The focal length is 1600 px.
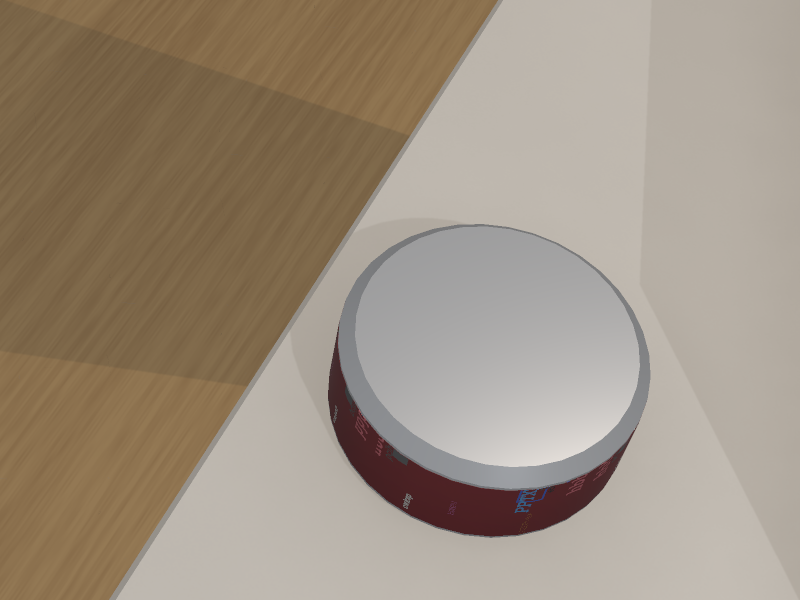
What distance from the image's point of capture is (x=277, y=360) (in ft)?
1.489

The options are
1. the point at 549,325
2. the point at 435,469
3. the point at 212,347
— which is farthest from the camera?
the point at 212,347

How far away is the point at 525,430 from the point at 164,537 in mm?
98

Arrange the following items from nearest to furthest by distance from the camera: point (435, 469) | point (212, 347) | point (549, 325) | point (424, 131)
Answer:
1. point (435, 469)
2. point (549, 325)
3. point (424, 131)
4. point (212, 347)

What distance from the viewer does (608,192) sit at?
1.667 feet

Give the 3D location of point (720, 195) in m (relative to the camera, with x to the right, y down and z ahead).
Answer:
(0.103, -0.034, 0.514)

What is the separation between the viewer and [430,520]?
0.423 metres

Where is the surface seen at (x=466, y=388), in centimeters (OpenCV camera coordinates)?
(1.7, 2.3, 41.5)

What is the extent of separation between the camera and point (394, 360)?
41.7 centimetres

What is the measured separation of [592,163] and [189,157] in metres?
1.082

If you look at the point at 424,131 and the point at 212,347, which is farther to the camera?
the point at 212,347

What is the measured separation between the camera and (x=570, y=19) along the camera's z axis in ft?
1.811

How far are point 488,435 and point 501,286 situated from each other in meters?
0.048

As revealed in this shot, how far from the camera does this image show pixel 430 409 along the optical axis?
0.410 meters

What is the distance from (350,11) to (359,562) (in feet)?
4.398

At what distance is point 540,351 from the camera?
16.74 inches

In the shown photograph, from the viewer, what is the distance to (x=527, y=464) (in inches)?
15.91

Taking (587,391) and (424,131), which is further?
(424,131)

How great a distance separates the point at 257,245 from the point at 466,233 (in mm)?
1074

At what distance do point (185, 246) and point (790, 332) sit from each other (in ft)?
3.481

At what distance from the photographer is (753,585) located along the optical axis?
433mm

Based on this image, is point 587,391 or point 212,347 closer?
point 587,391

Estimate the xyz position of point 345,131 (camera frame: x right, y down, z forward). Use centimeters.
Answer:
(-5.5, -16.9, 160.6)
